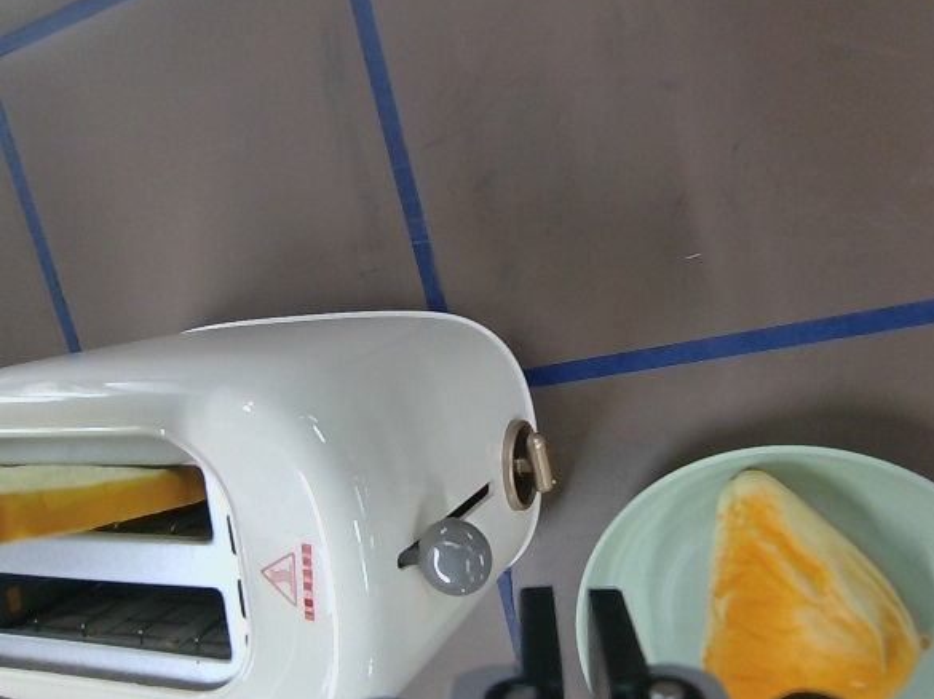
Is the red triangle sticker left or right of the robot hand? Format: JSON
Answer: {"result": "left"}
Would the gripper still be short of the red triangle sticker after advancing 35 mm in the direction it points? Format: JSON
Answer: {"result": true}
